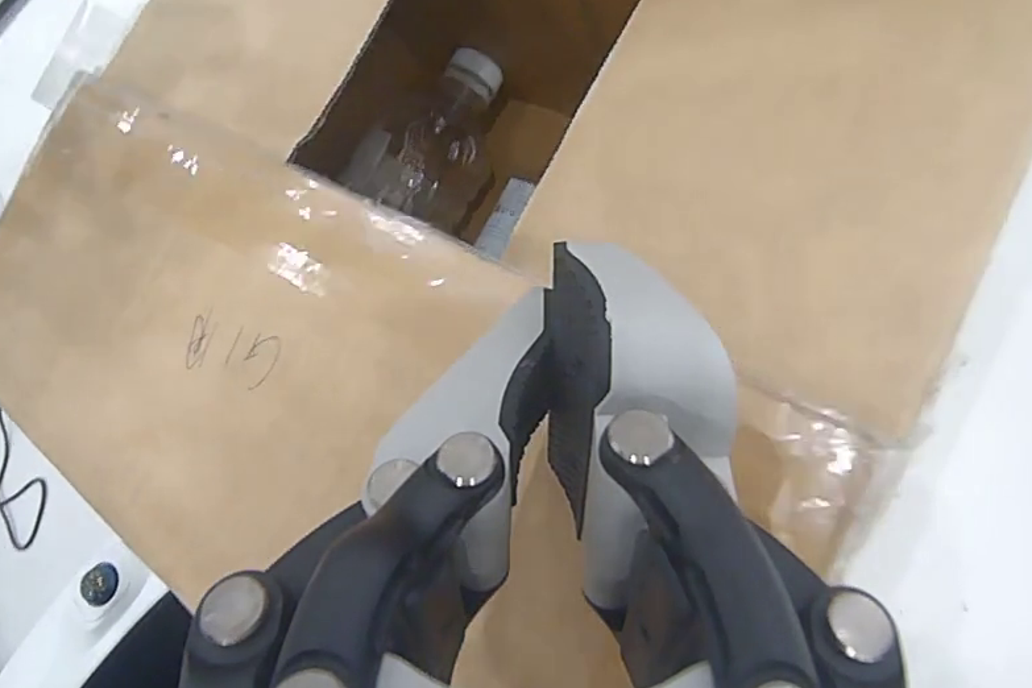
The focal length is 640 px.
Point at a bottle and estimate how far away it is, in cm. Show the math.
Location: (422, 164)
Edges: (392, 108), (486, 159)
Size in the image = √((486 − 392)² + (159 − 108)²) = 107 px
Real size ≈ 5.2 cm
Depth = focal length × real size / size in the image = 640 × 5.2 / 107 = 31.1 cm
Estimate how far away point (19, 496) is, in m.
1.266
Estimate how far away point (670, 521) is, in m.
0.077
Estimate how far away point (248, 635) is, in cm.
6.9
